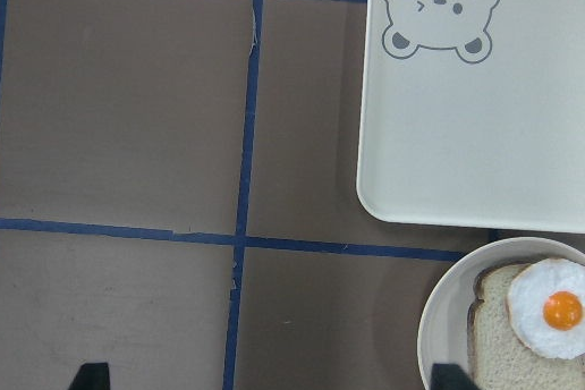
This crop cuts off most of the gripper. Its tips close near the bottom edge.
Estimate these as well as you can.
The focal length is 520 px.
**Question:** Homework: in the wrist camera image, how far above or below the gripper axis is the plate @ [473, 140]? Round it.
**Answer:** Up 7 centimetres.

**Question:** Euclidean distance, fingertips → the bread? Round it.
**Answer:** ~43 centimetres.

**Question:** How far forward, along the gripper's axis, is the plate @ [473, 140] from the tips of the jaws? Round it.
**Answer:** ~34 centimetres.

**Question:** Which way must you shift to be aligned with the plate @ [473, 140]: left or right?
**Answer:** Right.

